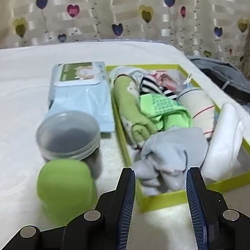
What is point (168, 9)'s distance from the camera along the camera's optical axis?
0.72 meters

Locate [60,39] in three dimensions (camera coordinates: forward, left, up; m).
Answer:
(0.722, 0.245, 0.307)

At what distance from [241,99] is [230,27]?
0.39 metres

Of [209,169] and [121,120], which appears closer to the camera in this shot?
[209,169]

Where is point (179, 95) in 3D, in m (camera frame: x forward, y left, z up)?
(0.280, -0.073, 0.039)

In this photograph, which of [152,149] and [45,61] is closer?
[152,149]

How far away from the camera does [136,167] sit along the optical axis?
0.20 m

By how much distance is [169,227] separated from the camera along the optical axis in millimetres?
197

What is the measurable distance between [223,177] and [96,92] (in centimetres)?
18.4

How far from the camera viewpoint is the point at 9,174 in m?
0.24

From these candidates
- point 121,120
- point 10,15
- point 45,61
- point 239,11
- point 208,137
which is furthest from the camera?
point 239,11

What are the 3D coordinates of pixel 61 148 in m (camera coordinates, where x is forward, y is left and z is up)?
(0.205, 0.063, -0.023)

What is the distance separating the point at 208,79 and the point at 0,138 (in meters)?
0.43

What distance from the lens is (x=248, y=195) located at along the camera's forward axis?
220mm

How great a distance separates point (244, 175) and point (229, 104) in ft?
0.29

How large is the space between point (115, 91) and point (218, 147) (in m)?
0.15

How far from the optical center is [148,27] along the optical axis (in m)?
0.79

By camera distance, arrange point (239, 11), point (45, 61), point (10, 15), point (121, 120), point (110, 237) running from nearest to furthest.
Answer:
point (110, 237) → point (121, 120) → point (45, 61) → point (10, 15) → point (239, 11)

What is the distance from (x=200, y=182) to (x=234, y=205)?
154 millimetres

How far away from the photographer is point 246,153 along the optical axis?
244 millimetres

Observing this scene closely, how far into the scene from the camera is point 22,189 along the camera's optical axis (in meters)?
0.23

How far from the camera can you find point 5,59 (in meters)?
0.50

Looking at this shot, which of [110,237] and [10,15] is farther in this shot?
[10,15]
